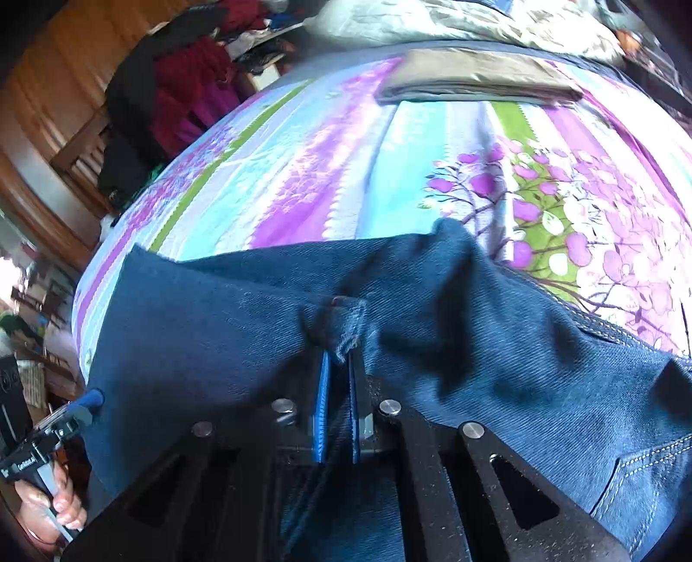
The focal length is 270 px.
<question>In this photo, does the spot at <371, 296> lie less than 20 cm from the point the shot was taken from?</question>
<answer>yes</answer>
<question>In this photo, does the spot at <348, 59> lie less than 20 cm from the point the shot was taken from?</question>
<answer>no</answer>
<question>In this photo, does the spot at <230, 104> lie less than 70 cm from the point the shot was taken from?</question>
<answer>no</answer>
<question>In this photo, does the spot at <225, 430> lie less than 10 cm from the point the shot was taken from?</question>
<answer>yes</answer>
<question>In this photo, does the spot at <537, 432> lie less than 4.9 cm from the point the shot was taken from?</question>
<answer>no</answer>
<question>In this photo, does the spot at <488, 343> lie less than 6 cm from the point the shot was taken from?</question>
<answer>no</answer>
